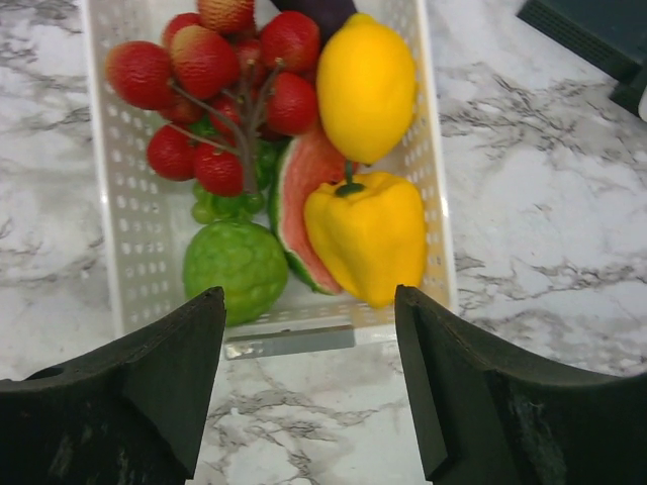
<question>Compared to the spot at (222,136), how much farther from the lens is the spot at (466,213)? Give it in inches.</question>
<answer>Approximately 3.1in.</answer>
<question>Compared to the spot at (67,467), how much farther from the lens is the spot at (54,344)? Give it in inches.</question>
<answer>Approximately 10.3in.</answer>
<question>Compared to the spot at (99,90), how much farther from the lens is the spot at (543,283)? Give it in inches.</question>
<answer>Approximately 3.2in.</answer>
<question>What's the range from the camera to the spot at (374,393)? Give it in inches.</question>
<answer>The camera is 12.7in from the spot at (374,393).</answer>
<question>What's the spatial distance between the spot at (543,283) and the spot at (466,213)? Give it in inches.</question>
<answer>About 3.4in.</answer>
